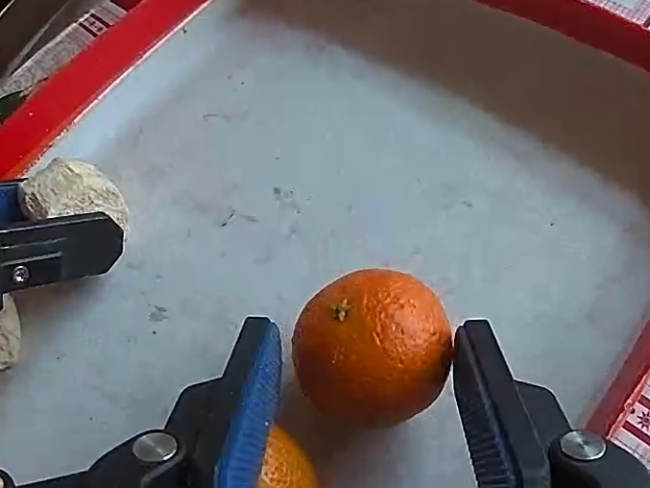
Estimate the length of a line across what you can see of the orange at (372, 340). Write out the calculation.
Real span ≈ 3.3 cm
Edge pixels: (372, 269), (372, 425)
Span in pixels = 425 − 269 = 156 px
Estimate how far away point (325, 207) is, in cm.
17.6
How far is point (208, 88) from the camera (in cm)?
21.5
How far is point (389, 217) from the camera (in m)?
0.170
